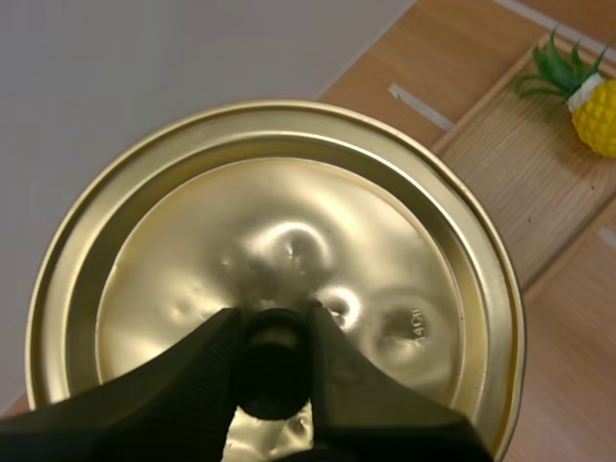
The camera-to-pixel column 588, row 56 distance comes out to 39 centimeters.
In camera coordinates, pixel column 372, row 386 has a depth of 7 centimeters.
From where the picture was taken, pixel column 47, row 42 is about 21 centimeters away.
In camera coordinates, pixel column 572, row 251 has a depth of 32 centimeters.
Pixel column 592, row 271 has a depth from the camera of 33 centimeters.
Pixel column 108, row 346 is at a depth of 14 centimeters.
